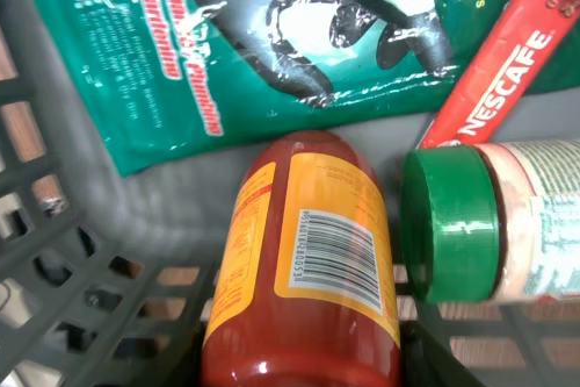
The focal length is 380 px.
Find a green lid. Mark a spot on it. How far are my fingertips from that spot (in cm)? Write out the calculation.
Where the fingertips would meet: pixel (300, 343), depth: about 9.5 cm
Green lid: pixel (448, 198), depth: about 14.1 cm
Ahead = object depth - fingertip depth = 14.1 - 9.5 = 4.6 cm
Right of the fingertips: about 5.5 cm
Down from the fingertips: about -3.8 cm
Total distance = sqrt(ahead^2 + right^2 + down^2) = sqrt(4.6^2 + 5.5^2 + (-3.8)^2) = 8.1 cm
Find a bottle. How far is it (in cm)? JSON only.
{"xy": [301, 349], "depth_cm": 6.9}
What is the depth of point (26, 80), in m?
0.163
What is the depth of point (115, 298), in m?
0.186
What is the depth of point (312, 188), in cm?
10.2
